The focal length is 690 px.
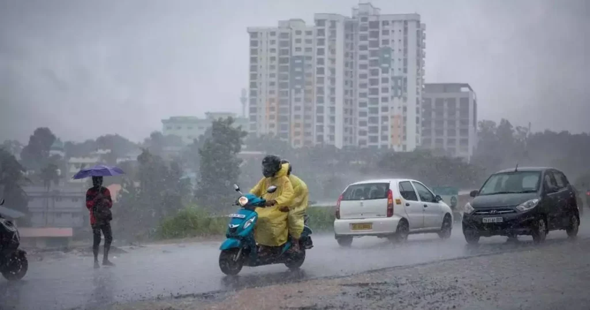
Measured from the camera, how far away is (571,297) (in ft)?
28.4

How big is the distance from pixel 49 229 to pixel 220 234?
14.0 m

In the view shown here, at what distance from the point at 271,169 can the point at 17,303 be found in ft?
14.2

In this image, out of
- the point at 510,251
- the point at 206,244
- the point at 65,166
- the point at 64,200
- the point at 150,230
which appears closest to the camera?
the point at 510,251

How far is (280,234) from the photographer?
11.3m

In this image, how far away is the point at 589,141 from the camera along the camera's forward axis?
184 ft

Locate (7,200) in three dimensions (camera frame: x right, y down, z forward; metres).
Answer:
(-12.47, 1.96, 30.14)

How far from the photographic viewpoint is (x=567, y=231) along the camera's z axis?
17.3 metres

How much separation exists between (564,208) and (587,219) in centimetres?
1245

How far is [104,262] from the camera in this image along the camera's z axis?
43.7 ft

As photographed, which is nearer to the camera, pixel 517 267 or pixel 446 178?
pixel 517 267

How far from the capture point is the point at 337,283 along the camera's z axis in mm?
9977

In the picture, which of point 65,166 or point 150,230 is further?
point 65,166

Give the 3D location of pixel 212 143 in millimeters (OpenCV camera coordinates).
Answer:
(-5628, -804, 47250)

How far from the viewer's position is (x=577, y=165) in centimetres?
5322

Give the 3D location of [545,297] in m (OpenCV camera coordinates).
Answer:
(3.14, 1.78, 8.70)

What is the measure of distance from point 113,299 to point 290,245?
11.2ft

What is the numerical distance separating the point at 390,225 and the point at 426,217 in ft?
5.81

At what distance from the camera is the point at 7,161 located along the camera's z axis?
1264 inches

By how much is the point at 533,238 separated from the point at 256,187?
25.4 feet

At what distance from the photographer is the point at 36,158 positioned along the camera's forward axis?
4631 centimetres

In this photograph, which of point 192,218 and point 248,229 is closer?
point 248,229

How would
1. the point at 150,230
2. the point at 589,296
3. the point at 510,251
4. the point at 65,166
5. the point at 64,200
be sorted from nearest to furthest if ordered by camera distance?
the point at 589,296, the point at 510,251, the point at 150,230, the point at 64,200, the point at 65,166
